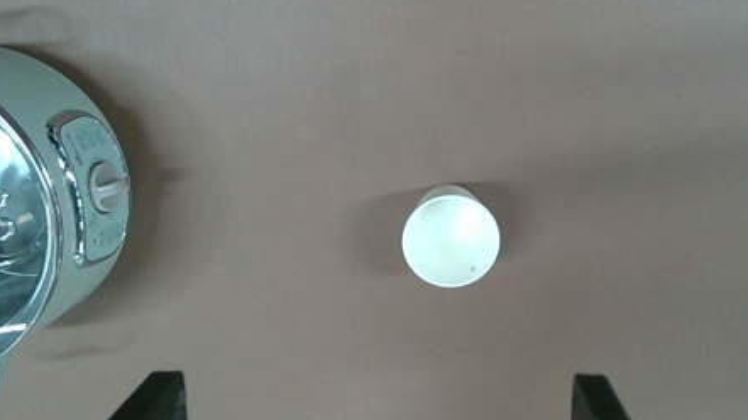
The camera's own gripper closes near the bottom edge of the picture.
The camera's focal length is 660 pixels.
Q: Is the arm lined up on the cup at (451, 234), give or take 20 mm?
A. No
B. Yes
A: A
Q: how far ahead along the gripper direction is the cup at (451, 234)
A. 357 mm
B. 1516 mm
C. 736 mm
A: A
